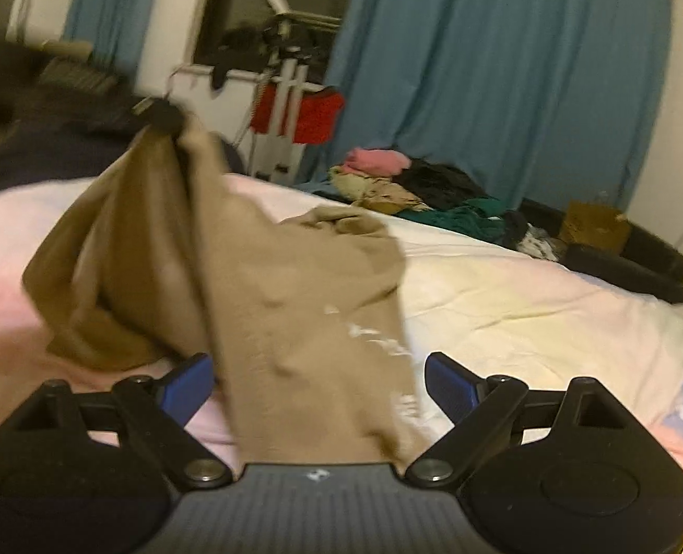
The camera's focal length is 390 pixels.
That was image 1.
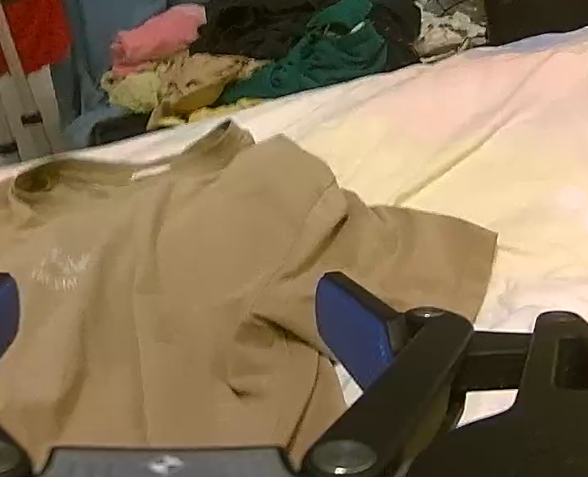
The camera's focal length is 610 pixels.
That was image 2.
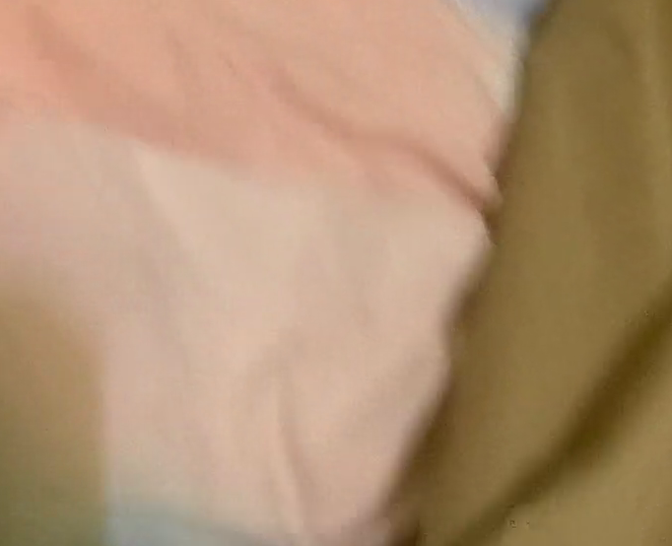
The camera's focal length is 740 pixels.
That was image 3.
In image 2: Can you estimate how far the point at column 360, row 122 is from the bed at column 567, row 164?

0.21 m.

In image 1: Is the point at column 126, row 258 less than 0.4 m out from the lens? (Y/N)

Y.

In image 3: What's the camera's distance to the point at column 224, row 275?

0.15 m.

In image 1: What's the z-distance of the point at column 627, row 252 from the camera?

1.37 m.

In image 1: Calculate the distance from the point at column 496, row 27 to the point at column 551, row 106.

0.43 m.

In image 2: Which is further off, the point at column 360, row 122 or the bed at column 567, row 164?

The point at column 360, row 122.

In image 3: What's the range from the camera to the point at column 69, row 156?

0.14 m.

